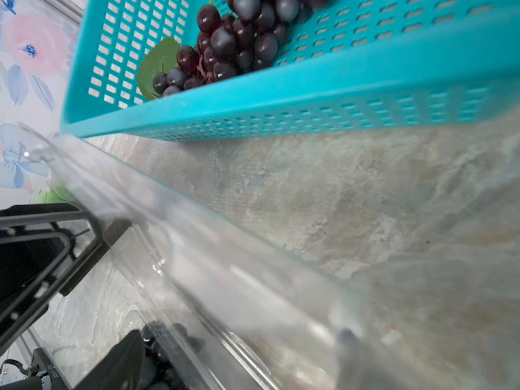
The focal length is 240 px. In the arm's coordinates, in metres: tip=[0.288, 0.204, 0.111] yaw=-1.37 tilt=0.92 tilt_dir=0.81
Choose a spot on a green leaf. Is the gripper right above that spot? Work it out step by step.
Green leaf: pixel (159, 60)
Where the gripper would land: (331, 312)
Offset right in the image: about -0.137 m
Offset up in the image: about 0.225 m
Image right, in the arm's axes = (cos(yaw), sin(yaw)) = (cos(-1.37), sin(-1.37)) = (0.199, -0.980)
Image up, in the arm's axes = (-sin(yaw), cos(yaw)) = (0.980, 0.199)
Move = offset right * image right + offset up * image up = -0.137 * (0.199, -0.980) + 0.225 * (0.980, 0.199) = (0.193, 0.179) m
New position = tip + move = (0.288, 0.204) + (0.193, 0.179) = (0.481, 0.383) m
Distance to move = sqrt(0.193^2 + 0.179^2) = 0.263 m
Lined up (within 0.02 m)? 0.263 >= 0.02, so no
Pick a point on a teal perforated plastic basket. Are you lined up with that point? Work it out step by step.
Teal perforated plastic basket: pixel (491, 41)
Where the gripper would land: (331, 312)
Offset right in the image: about 0.079 m
Offset up in the image: about 0.074 m
Image right, in the arm's axes = (cos(yaw), sin(yaw)) = (cos(-1.37), sin(-1.37)) = (0.199, -0.980)
Image up, in the arm's axes = (-sin(yaw), cos(yaw)) = (0.980, 0.199)
Move = offset right * image right + offset up * image up = 0.079 * (0.199, -0.980) + 0.074 * (0.980, 0.199) = (0.088, -0.063) m
New position = tip + move = (0.288, 0.204) + (0.088, -0.063) = (0.376, 0.141) m
Distance to move = sqrt(0.088^2 + (-0.063)^2) = 0.108 m
Lined up (within 0.02 m)? 0.108 >= 0.02, so no
